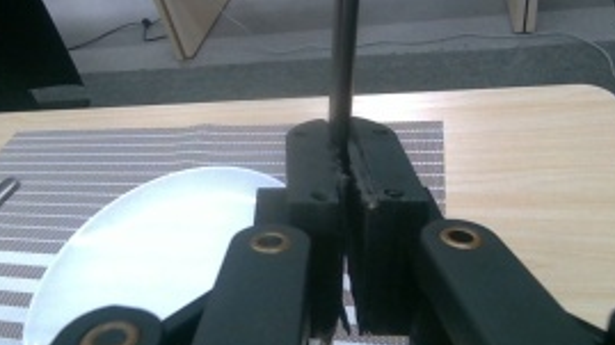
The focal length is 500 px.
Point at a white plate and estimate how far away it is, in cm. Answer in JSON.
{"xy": [140, 259], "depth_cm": 35.9}
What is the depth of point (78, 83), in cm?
166.0
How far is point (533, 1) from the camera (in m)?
1.532
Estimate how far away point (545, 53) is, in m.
1.503
